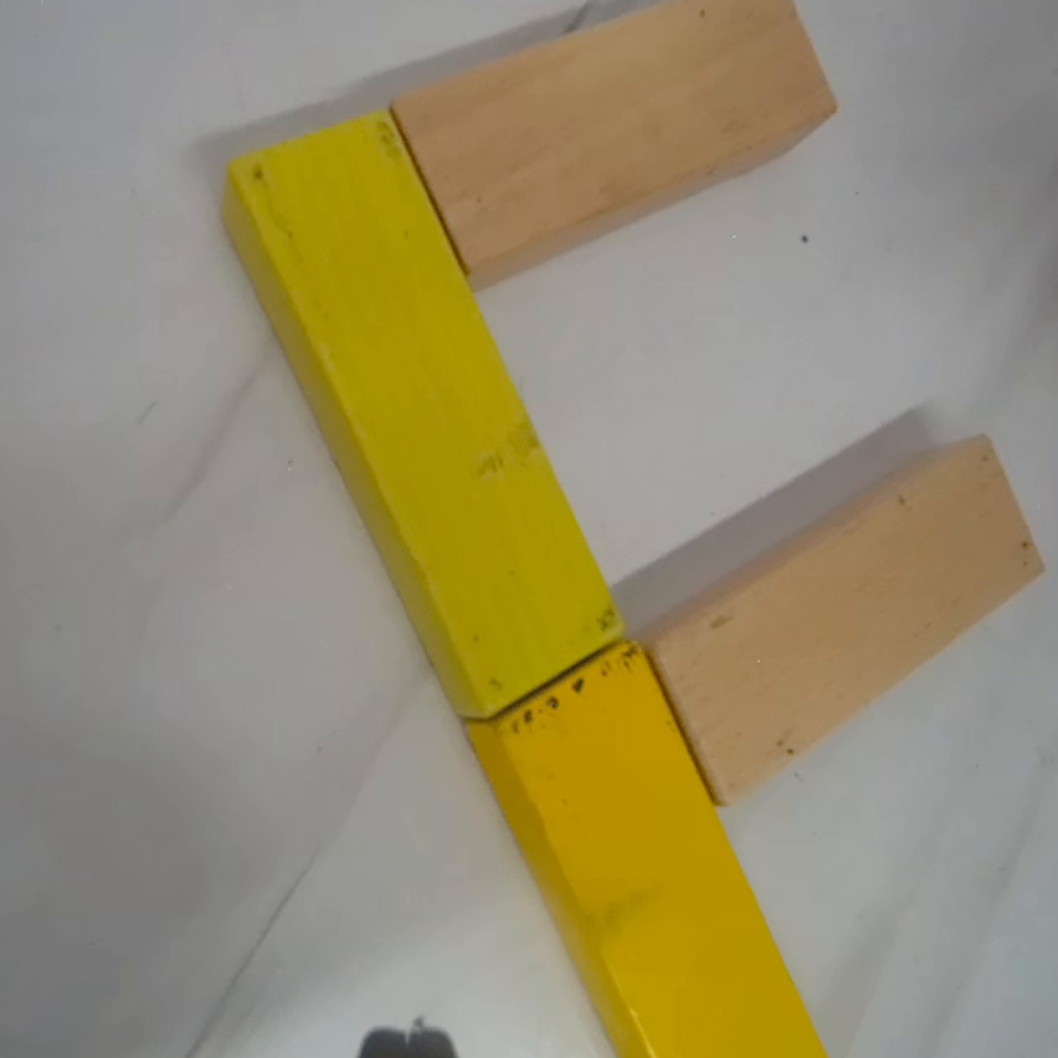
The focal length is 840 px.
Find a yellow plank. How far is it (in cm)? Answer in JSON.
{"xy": [330, 217], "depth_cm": 12.7}
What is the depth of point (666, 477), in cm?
15.7
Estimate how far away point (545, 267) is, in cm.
15.3
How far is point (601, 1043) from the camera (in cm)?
14.4
